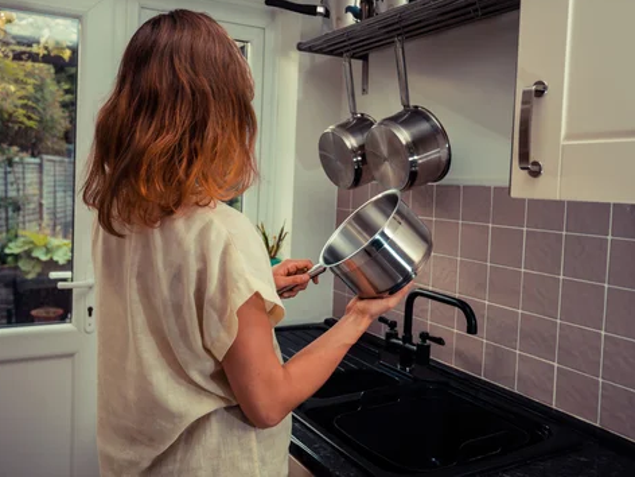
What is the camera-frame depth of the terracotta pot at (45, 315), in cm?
170.3
